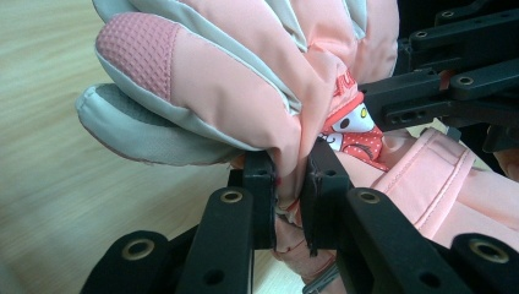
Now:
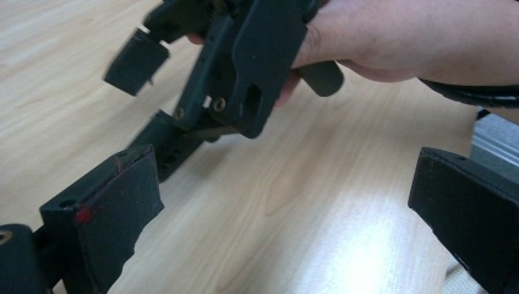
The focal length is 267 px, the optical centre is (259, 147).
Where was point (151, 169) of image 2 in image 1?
on the gripper
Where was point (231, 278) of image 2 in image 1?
out of view
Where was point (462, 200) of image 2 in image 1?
on the gripper
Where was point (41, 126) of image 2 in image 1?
[106, 181]
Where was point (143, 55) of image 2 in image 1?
moved
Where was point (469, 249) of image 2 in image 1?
on the gripper
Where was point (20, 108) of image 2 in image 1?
[87, 153]
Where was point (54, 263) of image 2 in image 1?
on the gripper
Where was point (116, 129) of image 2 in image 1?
[178, 201]
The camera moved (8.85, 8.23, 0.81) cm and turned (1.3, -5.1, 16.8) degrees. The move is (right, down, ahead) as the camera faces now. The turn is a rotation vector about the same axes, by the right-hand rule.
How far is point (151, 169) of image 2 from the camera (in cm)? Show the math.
In image 1: it moves with the camera, so can't triangulate
Estimated depth ≈ 8.5 cm
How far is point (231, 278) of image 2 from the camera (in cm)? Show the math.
In image 1: out of view, so can't triangulate
Estimated depth ≈ 17.0 cm
